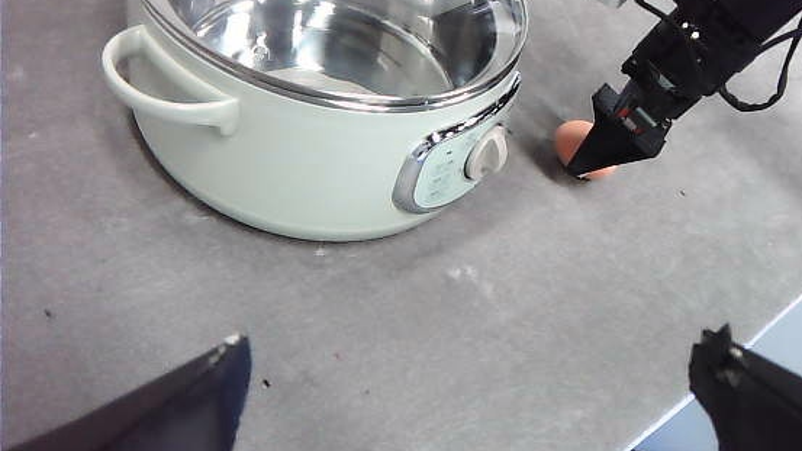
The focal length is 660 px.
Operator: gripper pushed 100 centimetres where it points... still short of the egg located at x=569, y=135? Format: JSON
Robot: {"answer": false}
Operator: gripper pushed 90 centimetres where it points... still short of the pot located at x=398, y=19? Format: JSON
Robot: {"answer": false}
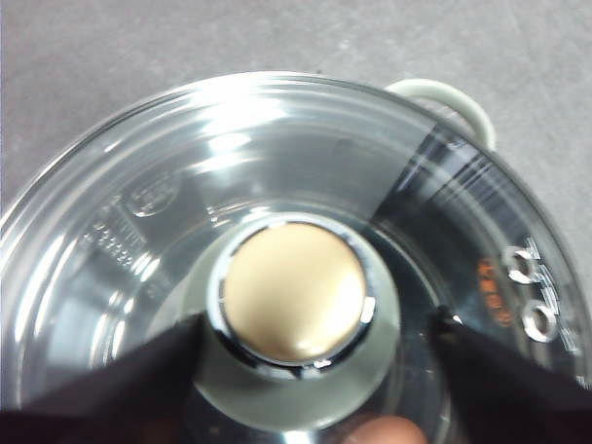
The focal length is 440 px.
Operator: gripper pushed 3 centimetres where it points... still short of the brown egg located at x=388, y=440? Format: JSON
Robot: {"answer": true}
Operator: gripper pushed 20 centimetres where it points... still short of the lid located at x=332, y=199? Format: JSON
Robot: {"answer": false}
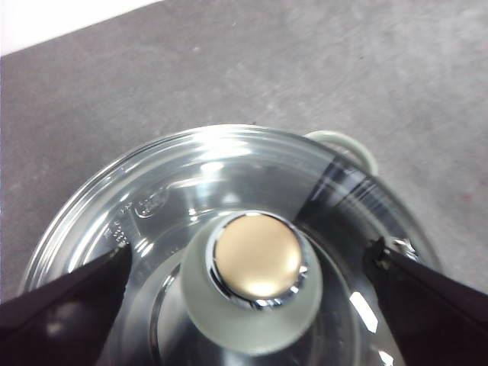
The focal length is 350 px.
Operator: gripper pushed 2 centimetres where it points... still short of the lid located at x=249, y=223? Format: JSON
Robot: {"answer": true}
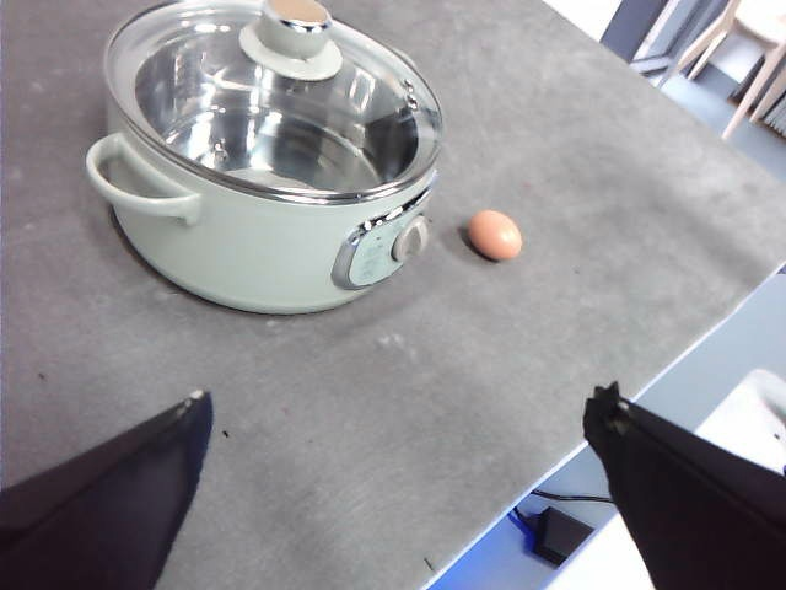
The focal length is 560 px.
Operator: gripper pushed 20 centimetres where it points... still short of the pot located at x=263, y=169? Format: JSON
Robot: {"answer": true}
